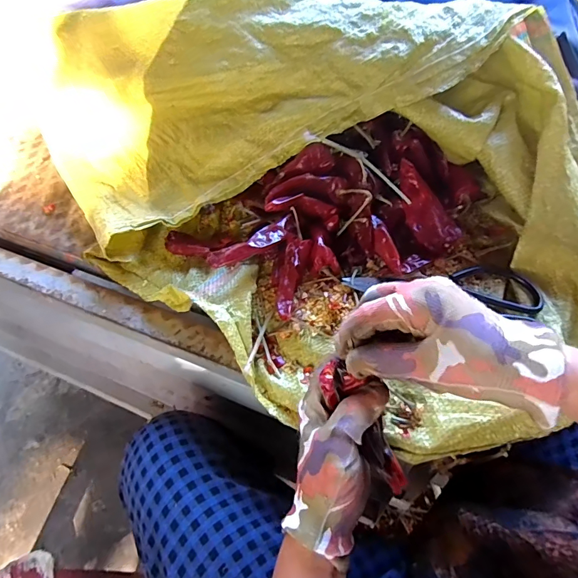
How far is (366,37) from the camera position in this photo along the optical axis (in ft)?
1.255

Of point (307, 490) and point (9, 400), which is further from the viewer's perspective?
point (9, 400)

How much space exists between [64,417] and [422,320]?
101.2 cm

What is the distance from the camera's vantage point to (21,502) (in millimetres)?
884

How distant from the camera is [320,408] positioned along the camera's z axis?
28.8 cm

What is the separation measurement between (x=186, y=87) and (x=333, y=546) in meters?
0.456

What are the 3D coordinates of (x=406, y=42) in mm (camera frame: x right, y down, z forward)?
(112, -234, 369)

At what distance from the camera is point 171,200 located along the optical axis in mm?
461

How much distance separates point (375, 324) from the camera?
256mm

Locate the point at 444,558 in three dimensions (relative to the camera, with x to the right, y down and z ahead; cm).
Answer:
(13.1, 22.6, 34.1)

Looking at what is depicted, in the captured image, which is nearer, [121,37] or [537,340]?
[537,340]

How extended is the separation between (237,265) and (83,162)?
10.63 inches

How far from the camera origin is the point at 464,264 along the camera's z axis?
1.397 ft

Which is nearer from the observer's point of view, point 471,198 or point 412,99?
point 412,99

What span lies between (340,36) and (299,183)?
149 mm

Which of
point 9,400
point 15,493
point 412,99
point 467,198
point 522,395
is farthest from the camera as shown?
point 9,400

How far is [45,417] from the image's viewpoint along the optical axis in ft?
3.253

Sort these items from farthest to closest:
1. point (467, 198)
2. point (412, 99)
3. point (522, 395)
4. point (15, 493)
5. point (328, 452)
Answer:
point (15, 493) → point (467, 198) → point (412, 99) → point (328, 452) → point (522, 395)

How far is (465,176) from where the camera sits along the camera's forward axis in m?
0.437

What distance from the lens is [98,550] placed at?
798 mm

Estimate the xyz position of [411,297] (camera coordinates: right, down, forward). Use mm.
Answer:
(76, 5, 246)

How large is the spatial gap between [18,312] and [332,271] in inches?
21.84

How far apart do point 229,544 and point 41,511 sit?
0.731 m
